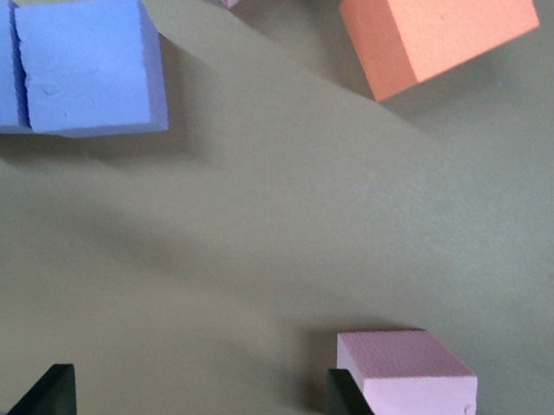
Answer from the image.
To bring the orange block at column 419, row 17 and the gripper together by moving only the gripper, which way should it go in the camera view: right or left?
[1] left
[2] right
[2]
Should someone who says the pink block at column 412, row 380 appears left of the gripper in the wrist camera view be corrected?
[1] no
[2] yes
[2]
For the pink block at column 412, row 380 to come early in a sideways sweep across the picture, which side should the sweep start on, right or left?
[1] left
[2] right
[2]
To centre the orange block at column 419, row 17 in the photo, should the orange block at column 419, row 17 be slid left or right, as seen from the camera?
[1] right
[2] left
[2]
